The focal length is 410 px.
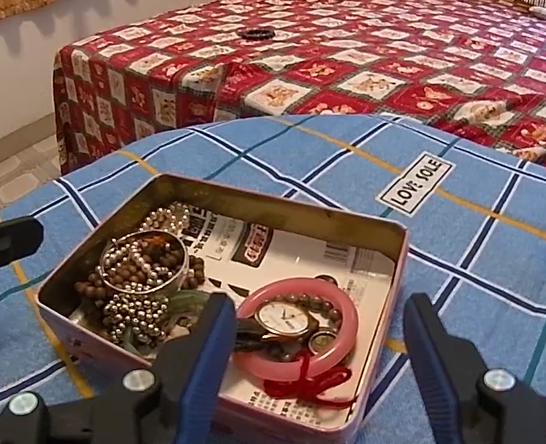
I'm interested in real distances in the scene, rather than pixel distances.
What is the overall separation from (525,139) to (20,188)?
1780 millimetres

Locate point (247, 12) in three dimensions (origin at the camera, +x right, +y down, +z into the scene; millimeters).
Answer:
(-93, -648, 1145)

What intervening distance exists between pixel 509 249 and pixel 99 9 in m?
2.17

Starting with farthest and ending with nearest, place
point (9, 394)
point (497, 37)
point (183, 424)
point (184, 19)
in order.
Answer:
1. point (184, 19)
2. point (497, 37)
3. point (9, 394)
4. point (183, 424)

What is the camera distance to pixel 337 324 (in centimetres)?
24.1

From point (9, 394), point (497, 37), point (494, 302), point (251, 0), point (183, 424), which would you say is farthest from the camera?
point (251, 0)

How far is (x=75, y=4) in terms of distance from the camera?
166.6cm

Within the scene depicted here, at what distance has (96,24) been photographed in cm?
181.0

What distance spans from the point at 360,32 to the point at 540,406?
0.99m

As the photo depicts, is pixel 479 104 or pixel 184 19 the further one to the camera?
pixel 184 19

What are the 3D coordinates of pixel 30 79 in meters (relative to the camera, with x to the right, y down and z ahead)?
(-1.226, -0.676, 1.676)

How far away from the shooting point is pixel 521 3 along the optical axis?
161.5 centimetres

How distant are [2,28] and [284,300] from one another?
1.97 m

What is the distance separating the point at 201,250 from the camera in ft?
1.01

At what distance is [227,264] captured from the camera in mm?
297

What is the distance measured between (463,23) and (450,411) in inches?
50.47

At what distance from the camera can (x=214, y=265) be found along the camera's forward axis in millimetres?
298

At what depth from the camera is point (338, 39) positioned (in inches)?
32.05

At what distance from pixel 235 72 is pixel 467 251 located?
49.8 cm

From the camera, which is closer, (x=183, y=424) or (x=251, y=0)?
(x=183, y=424)

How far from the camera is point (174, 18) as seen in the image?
111.7cm

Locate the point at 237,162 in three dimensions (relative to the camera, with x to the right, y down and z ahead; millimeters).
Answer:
(-35, -58, 392)

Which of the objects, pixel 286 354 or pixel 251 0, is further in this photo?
pixel 251 0
